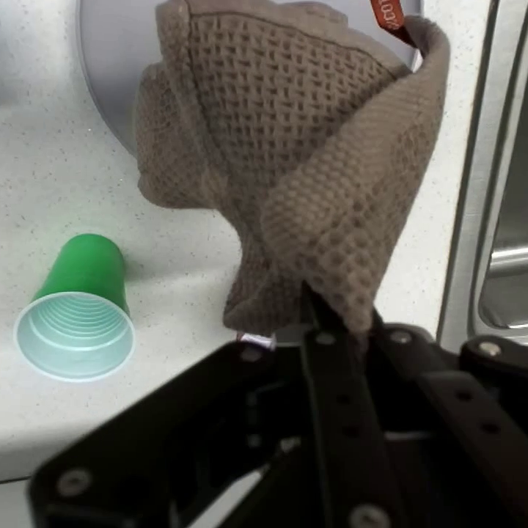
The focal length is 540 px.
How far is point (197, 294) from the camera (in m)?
0.553
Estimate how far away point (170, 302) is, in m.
0.554
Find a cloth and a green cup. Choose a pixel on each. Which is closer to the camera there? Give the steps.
Cloth: at (287, 114), depth ≈ 15.2 cm
Green cup: at (72, 332), depth ≈ 46.6 cm
Comparison: 15.2 < 46.6
Closer: cloth
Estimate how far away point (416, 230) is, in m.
0.543
